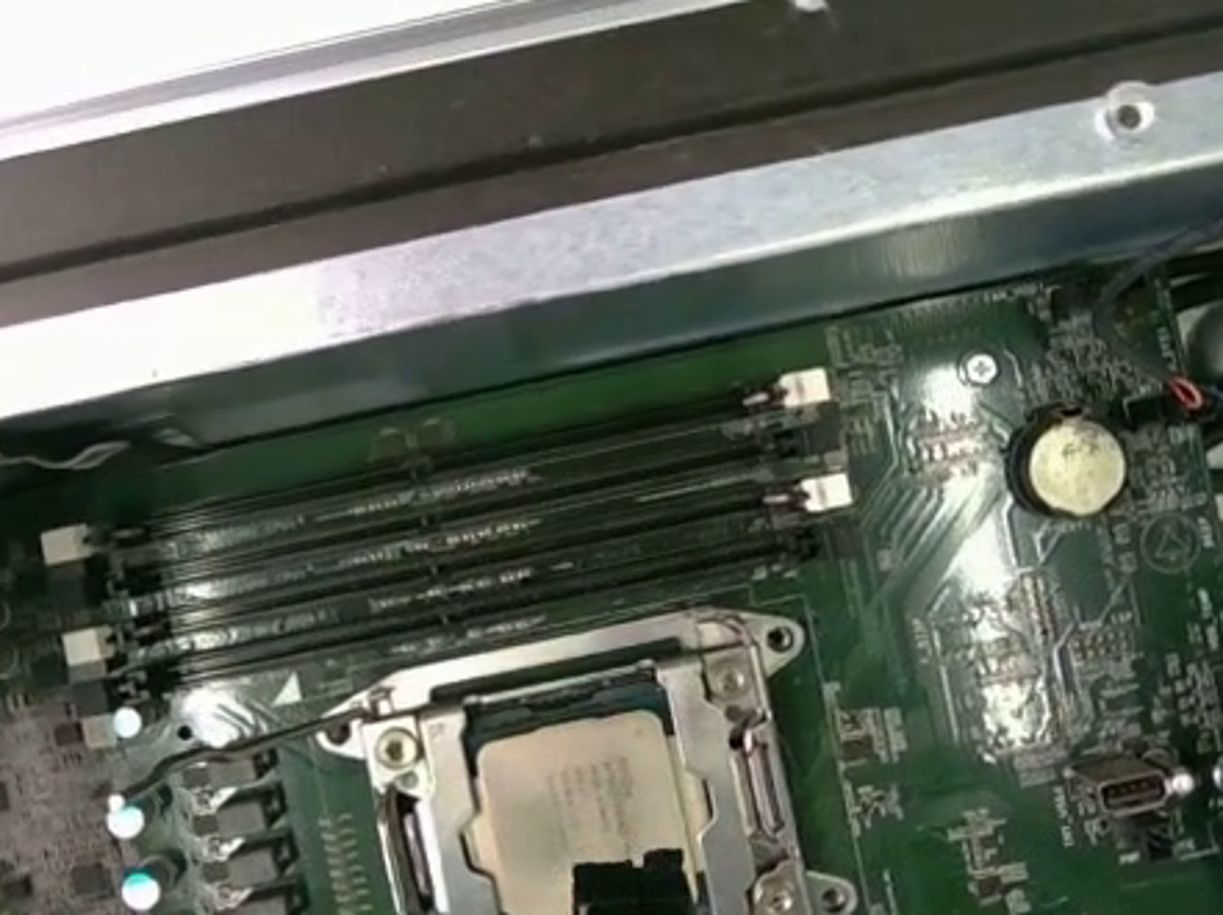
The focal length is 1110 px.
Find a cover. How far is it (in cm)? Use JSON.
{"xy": [414, 852], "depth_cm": 22.5}
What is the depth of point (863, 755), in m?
0.229
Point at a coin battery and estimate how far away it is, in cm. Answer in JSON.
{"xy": [1066, 467], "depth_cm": 22.4}
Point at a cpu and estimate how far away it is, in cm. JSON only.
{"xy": [580, 797], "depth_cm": 22.1}
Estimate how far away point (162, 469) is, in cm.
22.9
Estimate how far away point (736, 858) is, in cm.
22.2
